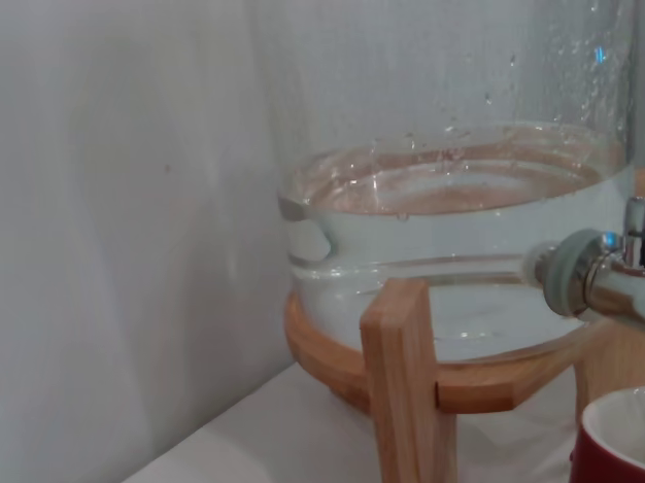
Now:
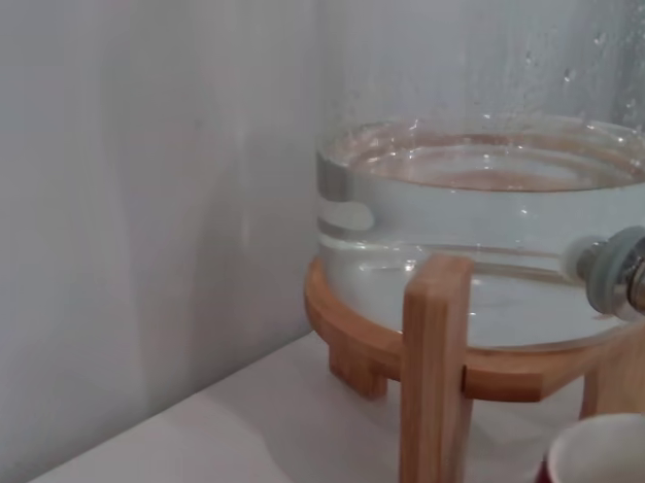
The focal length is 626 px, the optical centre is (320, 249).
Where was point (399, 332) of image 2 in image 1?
hidden
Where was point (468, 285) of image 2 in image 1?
[427, 305]
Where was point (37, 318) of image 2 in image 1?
[32, 378]
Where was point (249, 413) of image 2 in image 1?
[253, 443]
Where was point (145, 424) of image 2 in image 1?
[152, 466]
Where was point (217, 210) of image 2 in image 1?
[199, 249]
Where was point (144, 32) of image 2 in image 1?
[102, 90]
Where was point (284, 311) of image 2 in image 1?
[280, 337]
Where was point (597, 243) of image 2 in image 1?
[552, 247]
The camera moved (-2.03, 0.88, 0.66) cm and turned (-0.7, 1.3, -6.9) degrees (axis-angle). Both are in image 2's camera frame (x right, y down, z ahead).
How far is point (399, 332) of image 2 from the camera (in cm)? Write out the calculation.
Match in image 1: hidden, so can't triangulate
Depth by eye ~ 24.2 cm
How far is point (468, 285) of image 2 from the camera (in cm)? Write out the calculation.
Match in image 1: (427, 305)
Lens distortion: small
Without the rotation = (427, 305) rotated by (0.7, -1.3, 6.9) degrees = (405, 309)
Parallax in x = 405 - 468 = -63 px
Pixels from centre = 405 - 320 = 85 px
Depth = (focal length * move right - pixels from centre * move ahead) / parallax = (626 * (-2.03) - 85 * 0.66) / (-63) = (-1270.78 - 56.1) / (-63) = -1326.88 / (-63) = 21.1 cm
